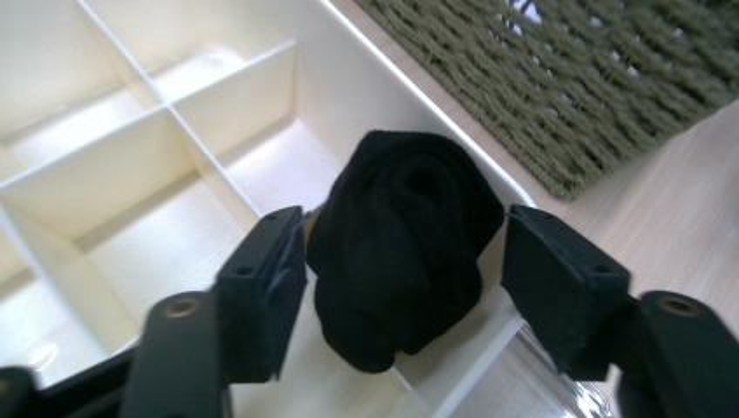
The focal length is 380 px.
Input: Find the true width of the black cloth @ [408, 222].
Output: 2.1 inches
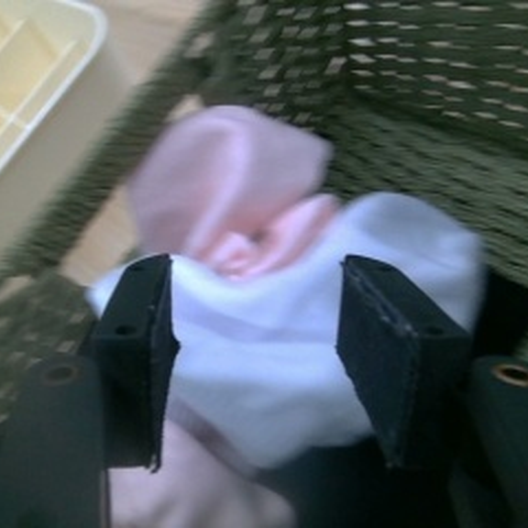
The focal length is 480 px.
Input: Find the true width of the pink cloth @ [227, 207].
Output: 2.7 inches
